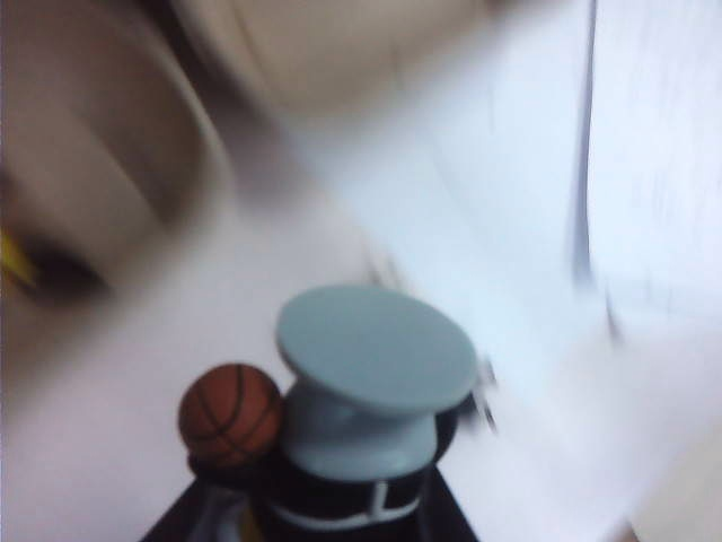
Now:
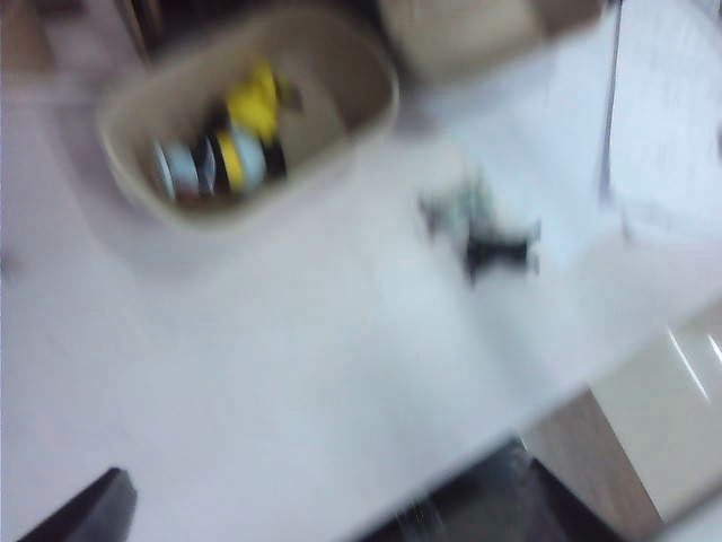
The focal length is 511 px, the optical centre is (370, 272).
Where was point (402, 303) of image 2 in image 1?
hidden
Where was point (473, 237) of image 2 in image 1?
hidden
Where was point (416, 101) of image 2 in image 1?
[277, 141]
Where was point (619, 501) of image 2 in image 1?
hidden
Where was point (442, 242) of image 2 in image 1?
hidden
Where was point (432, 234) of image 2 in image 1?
hidden
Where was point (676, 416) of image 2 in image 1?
hidden
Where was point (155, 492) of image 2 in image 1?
out of view
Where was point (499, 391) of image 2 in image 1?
out of view
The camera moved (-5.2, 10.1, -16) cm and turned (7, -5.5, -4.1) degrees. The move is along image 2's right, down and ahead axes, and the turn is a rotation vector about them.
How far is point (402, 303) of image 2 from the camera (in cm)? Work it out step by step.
Same point in image 1: hidden, so can't triangulate
Depth by eye ≈ 36.4 cm
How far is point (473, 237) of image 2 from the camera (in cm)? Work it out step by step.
Same point in image 1: hidden, so can't triangulate
Depth by eye ≈ 38.6 cm
